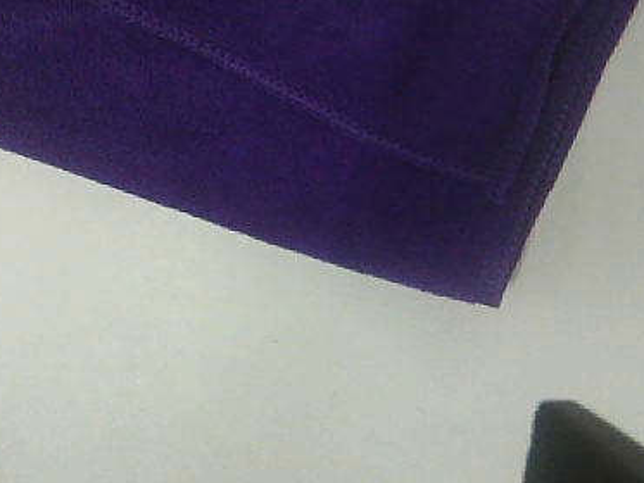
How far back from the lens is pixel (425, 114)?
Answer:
0.242 meters
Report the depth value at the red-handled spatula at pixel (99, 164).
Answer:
not in view
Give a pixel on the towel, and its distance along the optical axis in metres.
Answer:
(218, 54), 0.241 meters
